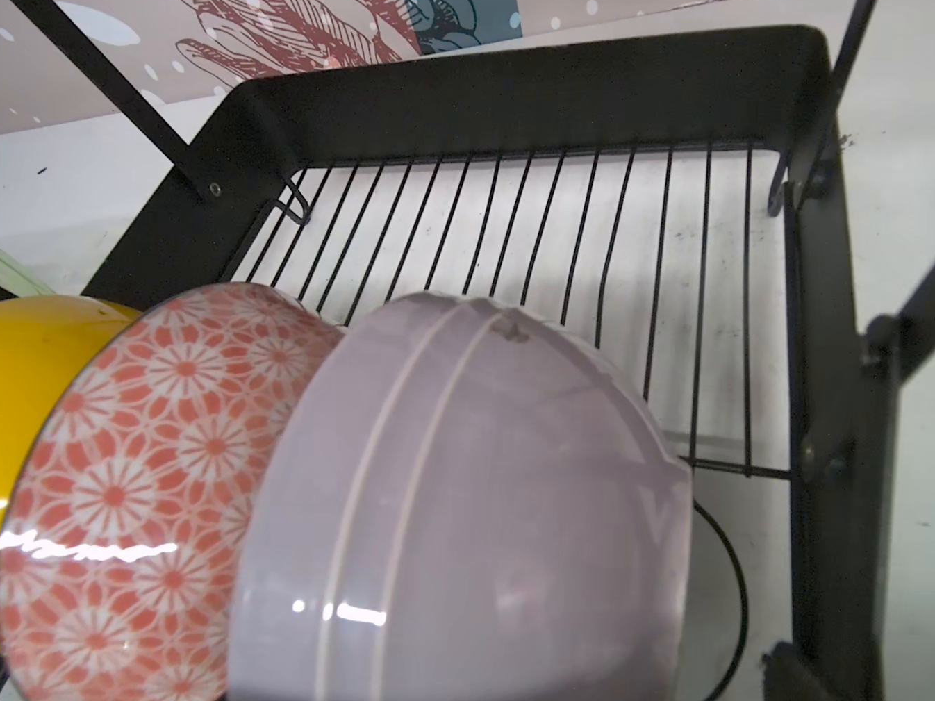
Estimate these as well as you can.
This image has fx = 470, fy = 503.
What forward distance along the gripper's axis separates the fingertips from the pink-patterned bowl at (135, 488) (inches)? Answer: 0.4 inches
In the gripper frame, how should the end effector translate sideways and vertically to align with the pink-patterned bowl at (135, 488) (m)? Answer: left: 0.075 meters; up: 0.033 meters
